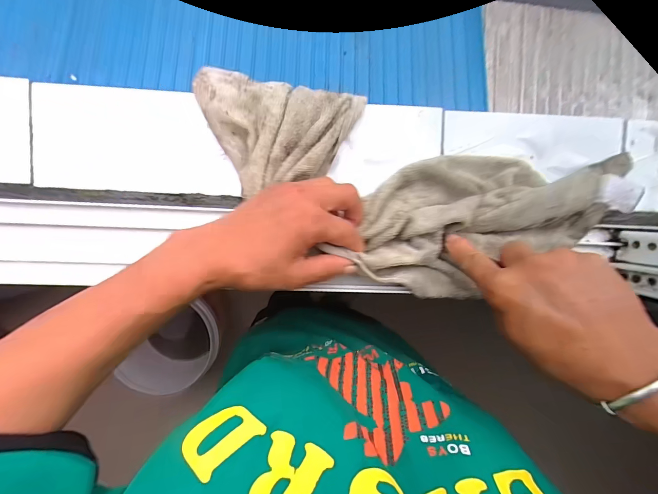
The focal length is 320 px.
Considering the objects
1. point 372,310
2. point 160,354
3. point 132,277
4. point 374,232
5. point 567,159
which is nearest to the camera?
point 132,277

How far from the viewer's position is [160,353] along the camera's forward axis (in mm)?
1064

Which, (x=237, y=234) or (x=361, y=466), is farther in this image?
(x=237, y=234)

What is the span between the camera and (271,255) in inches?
8.90

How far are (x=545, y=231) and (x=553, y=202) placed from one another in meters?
0.03

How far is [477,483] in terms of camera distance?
0.17 m

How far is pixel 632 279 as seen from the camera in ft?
1.02

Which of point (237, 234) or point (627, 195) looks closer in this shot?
point (237, 234)

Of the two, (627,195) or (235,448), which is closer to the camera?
(235,448)

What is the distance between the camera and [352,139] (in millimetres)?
318

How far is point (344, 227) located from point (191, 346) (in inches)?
41.80

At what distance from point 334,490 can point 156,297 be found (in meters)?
0.16

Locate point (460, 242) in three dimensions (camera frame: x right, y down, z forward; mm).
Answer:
(117, -4, 282)

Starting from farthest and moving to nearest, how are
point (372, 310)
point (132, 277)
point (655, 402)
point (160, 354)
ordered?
point (372, 310) → point (160, 354) → point (132, 277) → point (655, 402)

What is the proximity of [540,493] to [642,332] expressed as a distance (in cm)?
11.2

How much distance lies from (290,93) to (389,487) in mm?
319

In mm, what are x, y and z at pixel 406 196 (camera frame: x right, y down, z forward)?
(75, -48, 303)

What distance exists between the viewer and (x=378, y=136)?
32.2 cm

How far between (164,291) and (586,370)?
0.901ft

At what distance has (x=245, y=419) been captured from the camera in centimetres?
20.7

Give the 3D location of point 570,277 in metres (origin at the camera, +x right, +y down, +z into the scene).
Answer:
(0.154, 0.019, 0.201)

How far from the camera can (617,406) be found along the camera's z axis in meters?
0.18

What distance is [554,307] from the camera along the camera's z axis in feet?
0.66
